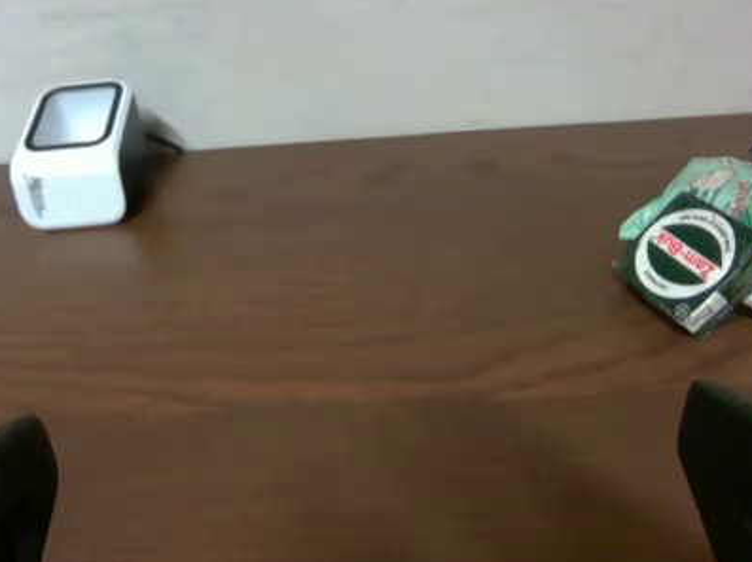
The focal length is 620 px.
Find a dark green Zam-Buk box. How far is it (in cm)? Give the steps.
Location: (698, 262)
Edges: (654, 219), (740, 301)
Size in pixels = √((740 − 654)² + (301 − 219)²) = 119 px
Actual size ≈ 6.4 cm
Depth = focal length × actual size ÷ size in pixels = 620 × 6.4 ÷ 119 = 33.3 cm
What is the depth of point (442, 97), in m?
0.589
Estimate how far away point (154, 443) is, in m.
0.308
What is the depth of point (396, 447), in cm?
29.5
